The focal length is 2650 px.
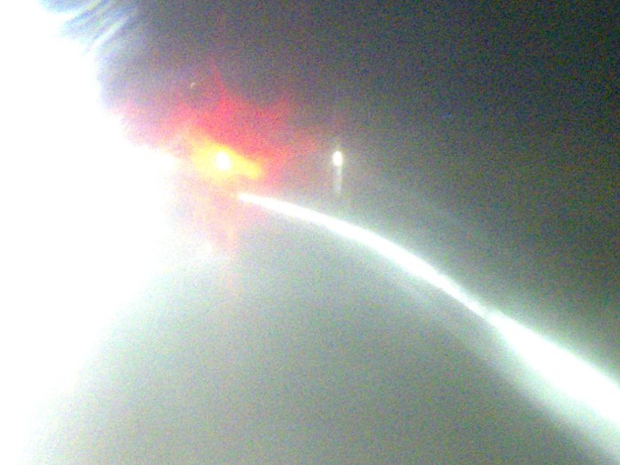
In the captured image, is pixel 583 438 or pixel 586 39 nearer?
pixel 583 438

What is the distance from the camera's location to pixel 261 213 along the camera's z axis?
993 inches

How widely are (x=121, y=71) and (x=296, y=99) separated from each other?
168cm

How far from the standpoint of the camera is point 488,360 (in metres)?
16.3

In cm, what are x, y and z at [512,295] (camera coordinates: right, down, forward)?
(145, 45, 1912)

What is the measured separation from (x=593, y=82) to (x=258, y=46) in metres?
18.8

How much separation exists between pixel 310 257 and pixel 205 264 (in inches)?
38.8

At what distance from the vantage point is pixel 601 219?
2806cm

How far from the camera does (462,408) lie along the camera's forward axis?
45.3ft

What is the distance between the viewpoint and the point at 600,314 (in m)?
16.8

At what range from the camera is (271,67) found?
25.0 metres

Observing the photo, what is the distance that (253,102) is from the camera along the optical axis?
25074 millimetres

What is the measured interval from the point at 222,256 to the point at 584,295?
702 cm

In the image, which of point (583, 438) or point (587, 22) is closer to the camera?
point (583, 438)

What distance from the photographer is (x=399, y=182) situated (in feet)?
129

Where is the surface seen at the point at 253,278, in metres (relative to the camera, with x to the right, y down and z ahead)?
(-0.53, 0.43, 25.09)

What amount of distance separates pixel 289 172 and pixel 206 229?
0.95m

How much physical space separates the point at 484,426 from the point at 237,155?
39.8 feet

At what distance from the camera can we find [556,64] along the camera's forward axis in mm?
43292

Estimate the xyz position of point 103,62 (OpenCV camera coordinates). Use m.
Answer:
(-1.95, -1.59, 24.95)
